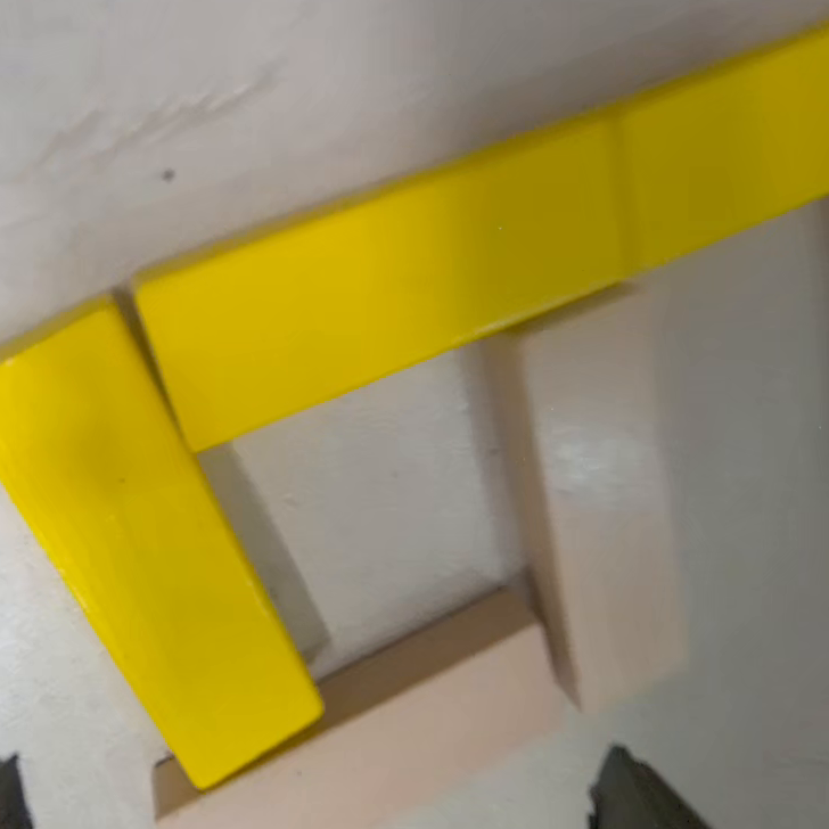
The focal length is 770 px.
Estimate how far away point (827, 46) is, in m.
0.148
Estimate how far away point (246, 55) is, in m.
0.134
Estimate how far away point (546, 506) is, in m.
0.160
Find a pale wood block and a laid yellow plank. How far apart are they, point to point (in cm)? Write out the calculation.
Pale wood block: pixel (450, 699), depth ≈ 16.6 cm
Laid yellow plank: pixel (769, 130), depth ≈ 15.0 cm
Offset across the image ≈ 12.5 cm
Depth offset = 16.6 - 15.0 = 1.6 cm
Total distance = √(offset across the image² + depth offset²) = √(12.5² + 1.6²) = 12.6 cm
